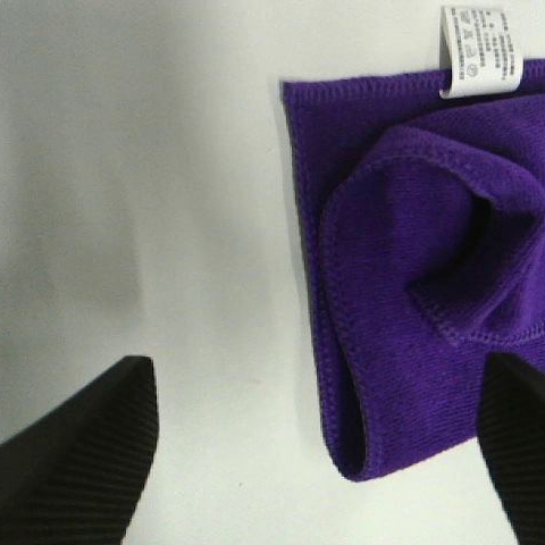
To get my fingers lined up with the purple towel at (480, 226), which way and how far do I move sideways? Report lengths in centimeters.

5.5 cm right or so.

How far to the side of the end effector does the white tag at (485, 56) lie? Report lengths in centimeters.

Close to 5.4 cm right.

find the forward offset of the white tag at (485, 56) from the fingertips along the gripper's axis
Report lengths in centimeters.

That'd be 8.5 cm.

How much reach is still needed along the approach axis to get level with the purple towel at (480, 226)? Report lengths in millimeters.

Close to 74 mm.

